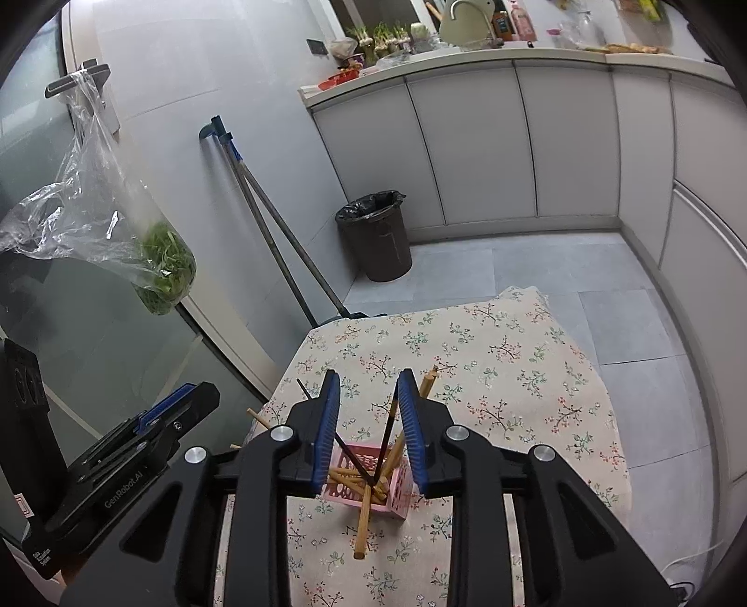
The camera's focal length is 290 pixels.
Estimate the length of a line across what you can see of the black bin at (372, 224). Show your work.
Physical size ≈ 36.8 cm
Edge pixels: (365, 196), (400, 276)
Apparent size = sqrt((400 - 365)^2 + (276 - 196)^2) = 87 px
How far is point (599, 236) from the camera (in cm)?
92.9
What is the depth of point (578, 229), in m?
0.99
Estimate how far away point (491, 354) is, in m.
0.44
